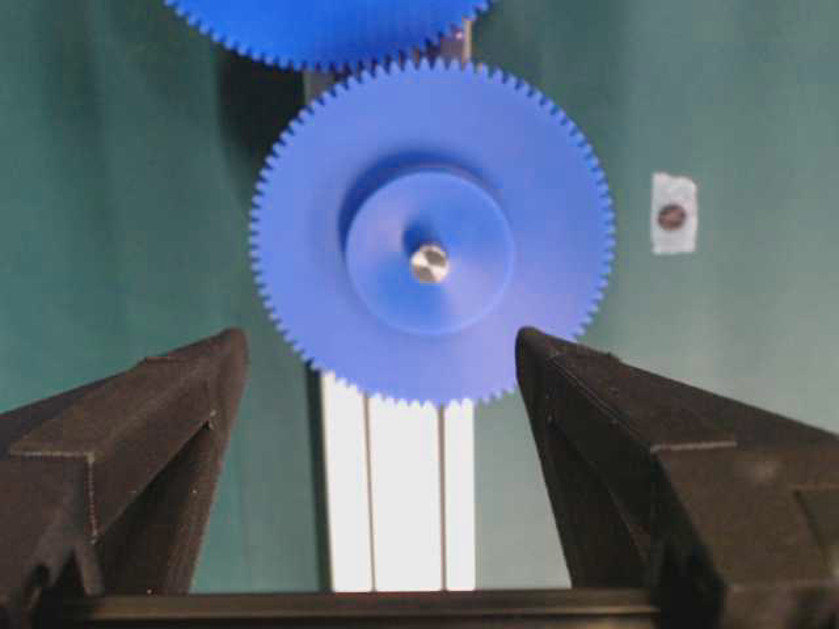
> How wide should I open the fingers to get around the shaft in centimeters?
1.3 cm
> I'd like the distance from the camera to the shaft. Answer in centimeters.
26.7 cm
